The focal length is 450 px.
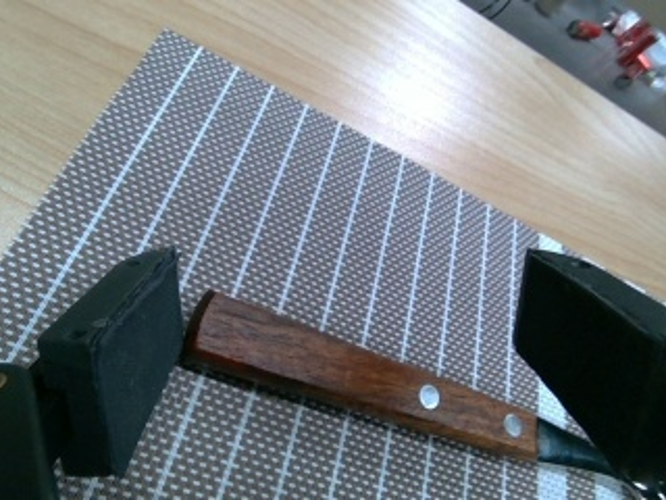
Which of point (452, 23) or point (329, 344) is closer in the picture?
point (329, 344)

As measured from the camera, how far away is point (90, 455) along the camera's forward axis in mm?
62

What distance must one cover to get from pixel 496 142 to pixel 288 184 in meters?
0.100

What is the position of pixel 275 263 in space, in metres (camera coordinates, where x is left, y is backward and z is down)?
(0.016, -0.124, 0.004)

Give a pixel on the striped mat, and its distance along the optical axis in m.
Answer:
[327, 209], 0.139 m

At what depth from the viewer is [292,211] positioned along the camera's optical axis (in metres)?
0.133

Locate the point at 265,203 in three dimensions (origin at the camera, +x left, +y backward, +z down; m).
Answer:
(0.020, -0.130, -0.014)

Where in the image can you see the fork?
(359, 369)

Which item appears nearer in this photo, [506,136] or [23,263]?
[23,263]

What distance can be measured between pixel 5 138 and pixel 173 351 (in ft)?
0.222

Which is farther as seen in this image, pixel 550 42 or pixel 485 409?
pixel 550 42

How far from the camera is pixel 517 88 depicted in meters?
0.213

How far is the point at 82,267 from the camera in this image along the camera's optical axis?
102mm

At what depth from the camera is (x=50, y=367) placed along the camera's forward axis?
5.8cm

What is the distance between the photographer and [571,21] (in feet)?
6.068

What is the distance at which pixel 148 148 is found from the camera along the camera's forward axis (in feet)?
0.398

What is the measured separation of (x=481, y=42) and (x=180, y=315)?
19.2cm

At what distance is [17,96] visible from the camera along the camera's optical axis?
0.366 feet

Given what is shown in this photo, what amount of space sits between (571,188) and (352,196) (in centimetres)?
11.1
